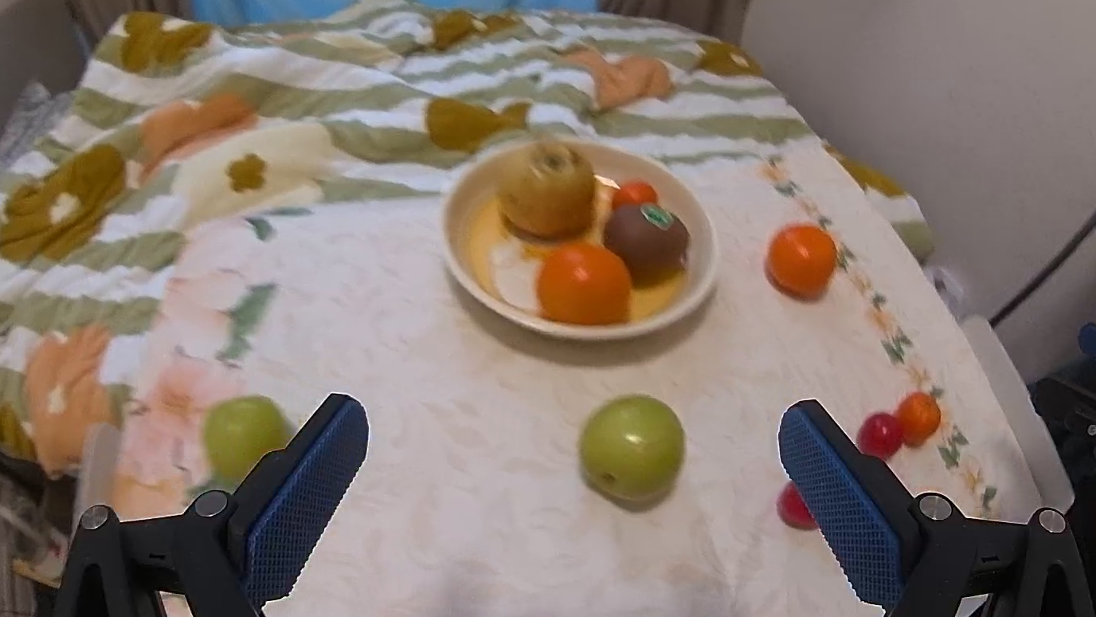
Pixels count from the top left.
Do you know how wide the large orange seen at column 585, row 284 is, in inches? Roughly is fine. Approximately 2in.
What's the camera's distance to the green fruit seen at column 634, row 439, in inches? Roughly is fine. Approximately 9in.
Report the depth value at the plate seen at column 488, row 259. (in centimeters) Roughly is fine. Approximately 34cm.
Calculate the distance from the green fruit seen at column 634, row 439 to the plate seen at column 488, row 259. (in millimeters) Approximately 174mm.
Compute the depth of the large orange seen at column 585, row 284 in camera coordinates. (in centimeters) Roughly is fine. Approximately 28cm.
